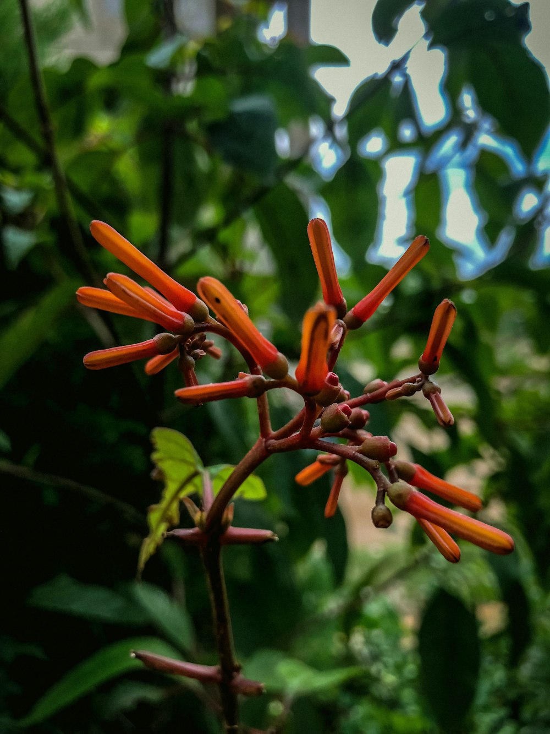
Between the flower cluster at (309,380) and the slender flower tube at (450,520), the distance is 3 cm.
Edge to edge, the flower cluster spans 8 cm.
The estimate for the length of the slender flower tube at (450,520) is 2 cm.
